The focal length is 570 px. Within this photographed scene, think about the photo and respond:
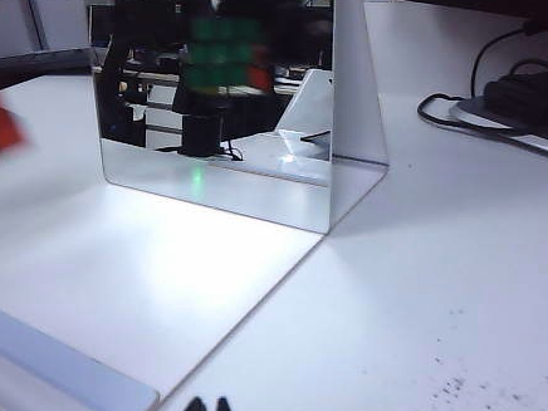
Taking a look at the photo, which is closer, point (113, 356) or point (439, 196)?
point (113, 356)

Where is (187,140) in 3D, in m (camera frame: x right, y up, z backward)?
(-0.058, 0.044, -0.383)

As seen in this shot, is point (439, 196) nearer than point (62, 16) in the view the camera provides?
Yes

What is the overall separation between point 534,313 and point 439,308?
1.71 inches

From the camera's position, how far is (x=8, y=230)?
15.39 inches

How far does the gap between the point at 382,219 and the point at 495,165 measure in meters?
0.114

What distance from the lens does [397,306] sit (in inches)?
11.46

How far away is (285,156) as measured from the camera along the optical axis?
0.354 metres

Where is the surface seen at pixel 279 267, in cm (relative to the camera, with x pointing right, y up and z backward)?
(0.3, -3.5, -32.9)

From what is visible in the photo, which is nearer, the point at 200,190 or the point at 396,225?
the point at 396,225

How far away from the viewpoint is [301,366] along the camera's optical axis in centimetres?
26.0

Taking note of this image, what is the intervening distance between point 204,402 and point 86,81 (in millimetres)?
559

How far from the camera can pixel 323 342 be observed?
272mm

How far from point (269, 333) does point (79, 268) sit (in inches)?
5.21

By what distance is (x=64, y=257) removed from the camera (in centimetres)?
35.6

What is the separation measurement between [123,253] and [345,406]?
0.175 meters

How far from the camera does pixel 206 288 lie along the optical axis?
0.316 m

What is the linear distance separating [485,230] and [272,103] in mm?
149

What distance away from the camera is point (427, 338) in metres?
0.270

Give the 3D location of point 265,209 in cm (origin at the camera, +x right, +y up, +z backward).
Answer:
(-0.5, -0.2, -37.2)

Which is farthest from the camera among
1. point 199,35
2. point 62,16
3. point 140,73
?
point 62,16

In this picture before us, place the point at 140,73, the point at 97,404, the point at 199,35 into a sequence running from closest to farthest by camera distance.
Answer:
the point at 97,404 < the point at 199,35 < the point at 140,73

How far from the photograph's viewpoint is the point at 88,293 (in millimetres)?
320
